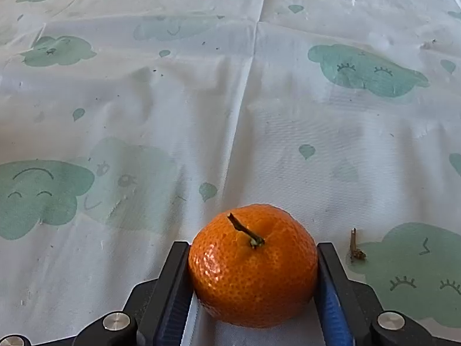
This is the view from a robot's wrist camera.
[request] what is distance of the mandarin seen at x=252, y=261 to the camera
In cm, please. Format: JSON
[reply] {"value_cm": 9.5}
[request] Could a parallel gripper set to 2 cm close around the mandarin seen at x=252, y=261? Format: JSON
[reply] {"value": false}
